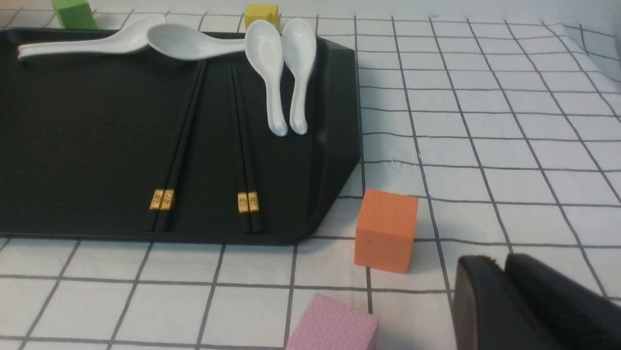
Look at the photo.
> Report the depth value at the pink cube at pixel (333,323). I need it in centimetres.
20.8
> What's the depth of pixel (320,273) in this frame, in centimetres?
26.4
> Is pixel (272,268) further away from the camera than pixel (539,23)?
No.
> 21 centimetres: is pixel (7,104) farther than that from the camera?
Yes.
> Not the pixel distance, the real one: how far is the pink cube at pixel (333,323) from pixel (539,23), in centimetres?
46.2
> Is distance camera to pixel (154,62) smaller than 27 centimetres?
No.
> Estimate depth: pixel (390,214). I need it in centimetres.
25.4
